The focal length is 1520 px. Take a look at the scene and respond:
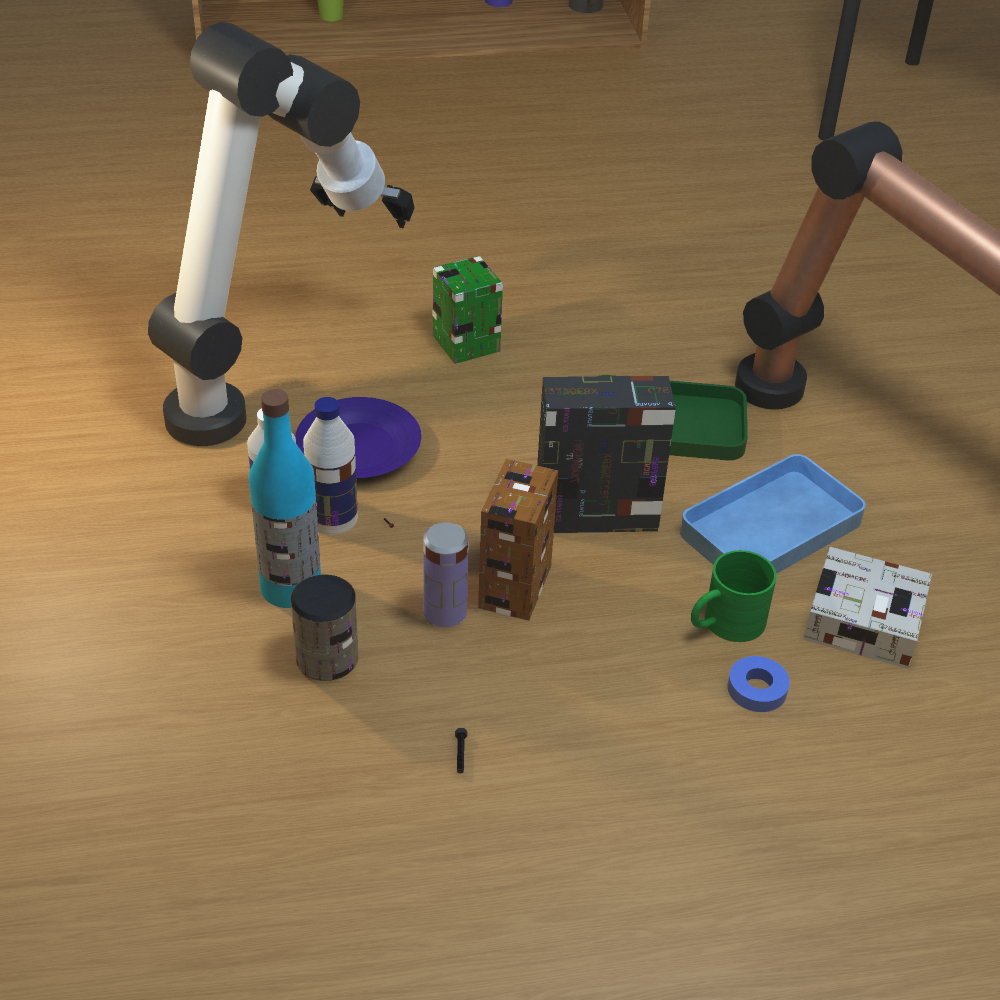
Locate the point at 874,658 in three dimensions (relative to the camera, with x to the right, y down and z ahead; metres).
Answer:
(0.452, 0.191, 1.839)

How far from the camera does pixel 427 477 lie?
6.758 ft

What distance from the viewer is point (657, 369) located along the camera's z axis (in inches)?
88.70

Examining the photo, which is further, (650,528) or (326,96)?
(650,528)

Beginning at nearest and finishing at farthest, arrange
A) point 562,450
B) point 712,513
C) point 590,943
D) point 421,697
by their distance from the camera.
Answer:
point 590,943, point 421,697, point 562,450, point 712,513

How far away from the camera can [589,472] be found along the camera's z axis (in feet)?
6.29

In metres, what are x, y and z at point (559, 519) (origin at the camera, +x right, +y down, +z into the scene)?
(0.077, 0.025, 1.970)

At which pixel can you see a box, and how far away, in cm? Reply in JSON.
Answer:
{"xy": [467, 309], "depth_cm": 219.0}

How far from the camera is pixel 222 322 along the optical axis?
1.99 meters

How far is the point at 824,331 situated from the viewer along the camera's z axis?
2337 millimetres

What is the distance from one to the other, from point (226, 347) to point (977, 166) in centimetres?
145.9

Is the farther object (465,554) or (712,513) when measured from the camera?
(712,513)

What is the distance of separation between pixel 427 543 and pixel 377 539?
20.6 cm

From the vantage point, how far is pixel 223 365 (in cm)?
203.1

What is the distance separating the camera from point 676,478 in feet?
6.80

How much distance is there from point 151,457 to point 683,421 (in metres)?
0.74

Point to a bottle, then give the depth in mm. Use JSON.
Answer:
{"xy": [332, 468], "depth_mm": 1896}

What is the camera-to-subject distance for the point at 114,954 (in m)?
1.52

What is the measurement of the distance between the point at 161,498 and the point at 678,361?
785 millimetres
